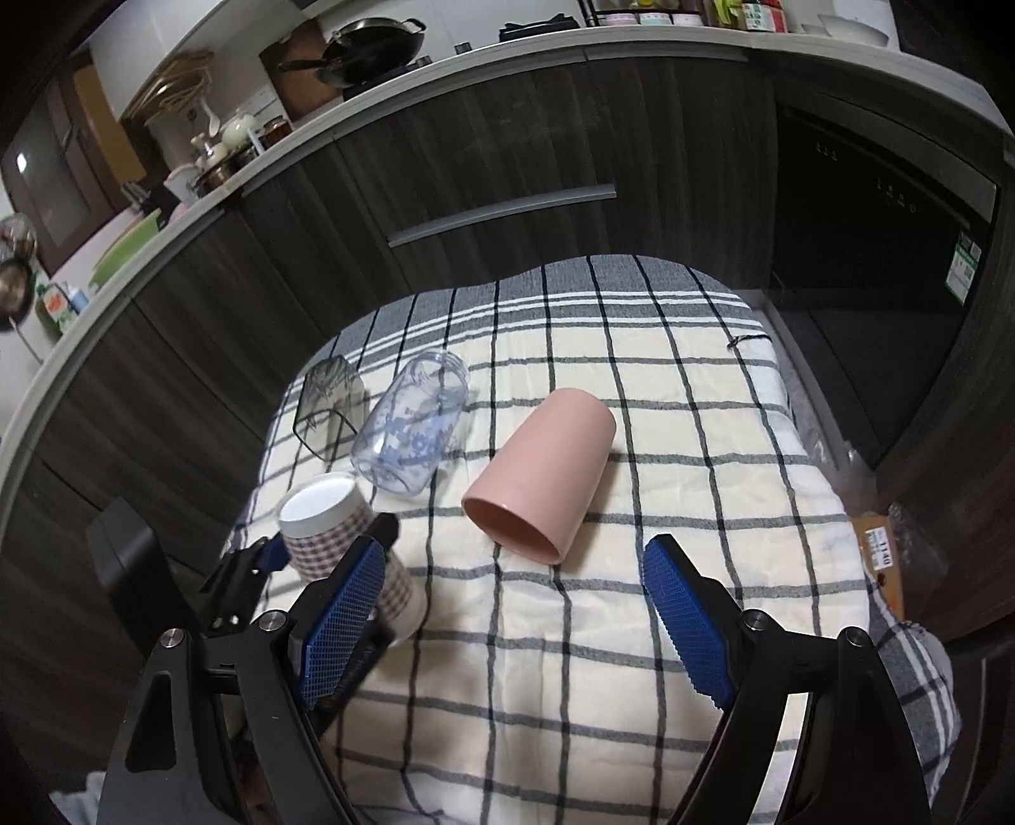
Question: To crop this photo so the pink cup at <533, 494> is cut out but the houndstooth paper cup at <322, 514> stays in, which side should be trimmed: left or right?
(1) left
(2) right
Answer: (2) right

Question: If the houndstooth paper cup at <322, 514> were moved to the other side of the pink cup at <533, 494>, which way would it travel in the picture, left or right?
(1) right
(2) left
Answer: (1) right

